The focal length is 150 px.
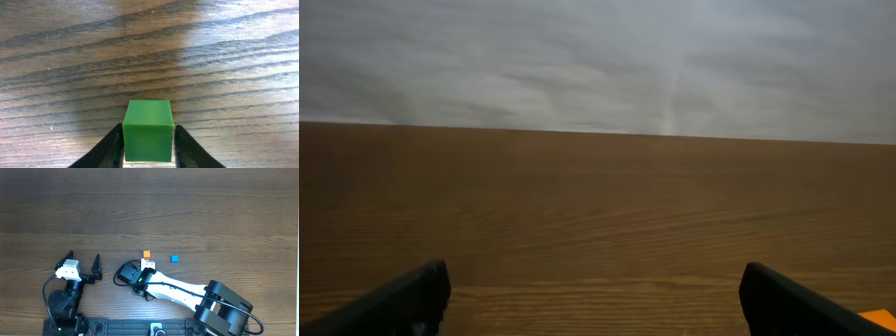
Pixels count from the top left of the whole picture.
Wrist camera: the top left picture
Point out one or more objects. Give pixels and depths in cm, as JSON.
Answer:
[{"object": "green cube", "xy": [148, 126], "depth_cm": 7.8}]

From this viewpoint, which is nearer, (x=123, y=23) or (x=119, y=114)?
(x=123, y=23)

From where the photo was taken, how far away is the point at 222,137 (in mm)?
111

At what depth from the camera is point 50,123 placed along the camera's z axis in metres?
0.109

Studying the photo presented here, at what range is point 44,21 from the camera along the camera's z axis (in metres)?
0.084

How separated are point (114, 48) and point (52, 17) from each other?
0.121 ft

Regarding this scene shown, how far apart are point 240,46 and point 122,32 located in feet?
0.221

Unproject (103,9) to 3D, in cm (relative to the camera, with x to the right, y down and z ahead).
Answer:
(-2.4, -4.1, 8.1)

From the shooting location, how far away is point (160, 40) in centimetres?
8.6

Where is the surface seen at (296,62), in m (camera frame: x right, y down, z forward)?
(0.087, -0.014, 0.090)

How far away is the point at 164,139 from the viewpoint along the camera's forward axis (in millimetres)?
79

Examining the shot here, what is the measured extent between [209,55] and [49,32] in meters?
0.093

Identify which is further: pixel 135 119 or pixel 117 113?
pixel 117 113

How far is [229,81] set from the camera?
95 millimetres

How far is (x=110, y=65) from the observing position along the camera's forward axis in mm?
92

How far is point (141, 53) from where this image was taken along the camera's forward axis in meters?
0.090

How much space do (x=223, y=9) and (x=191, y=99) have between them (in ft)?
0.178
